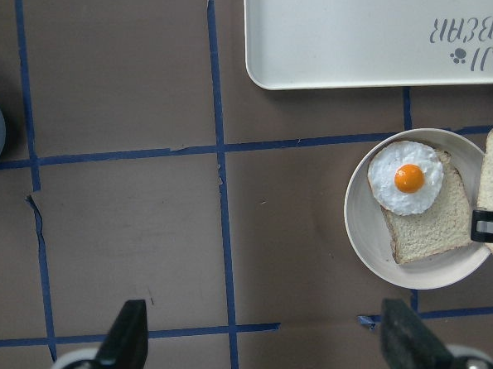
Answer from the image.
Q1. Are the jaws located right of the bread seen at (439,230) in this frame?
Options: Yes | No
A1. No

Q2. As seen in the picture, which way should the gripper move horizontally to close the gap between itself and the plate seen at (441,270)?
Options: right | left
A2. right

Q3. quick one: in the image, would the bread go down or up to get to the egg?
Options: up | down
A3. up

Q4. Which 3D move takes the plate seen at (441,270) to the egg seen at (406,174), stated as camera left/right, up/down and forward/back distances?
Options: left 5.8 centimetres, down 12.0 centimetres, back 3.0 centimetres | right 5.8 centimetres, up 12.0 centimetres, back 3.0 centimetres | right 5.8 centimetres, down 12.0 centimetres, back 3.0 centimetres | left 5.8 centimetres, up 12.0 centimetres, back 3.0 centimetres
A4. left 5.8 centimetres, up 12.0 centimetres, back 3.0 centimetres

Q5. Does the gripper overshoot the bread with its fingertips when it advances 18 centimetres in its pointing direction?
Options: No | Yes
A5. No

